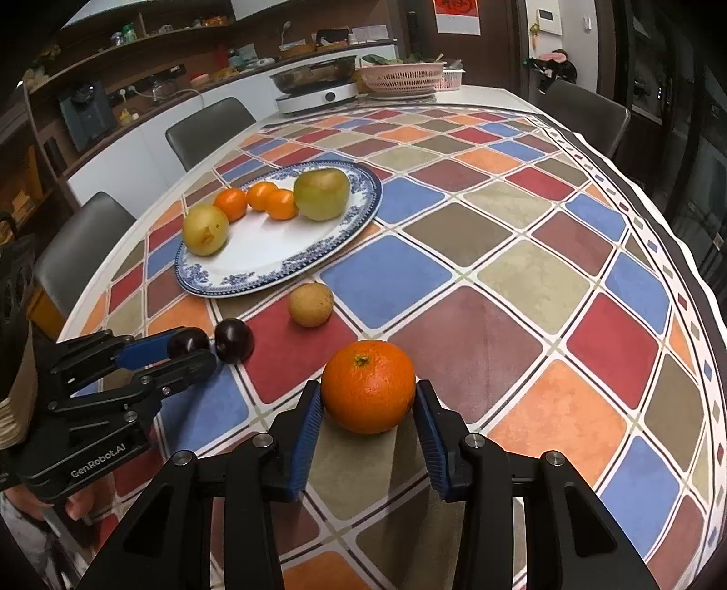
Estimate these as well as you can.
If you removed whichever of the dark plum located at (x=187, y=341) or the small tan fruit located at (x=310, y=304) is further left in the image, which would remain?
the small tan fruit
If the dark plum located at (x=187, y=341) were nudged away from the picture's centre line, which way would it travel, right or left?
left
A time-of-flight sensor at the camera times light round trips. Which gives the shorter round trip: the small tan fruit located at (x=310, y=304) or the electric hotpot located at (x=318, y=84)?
the small tan fruit
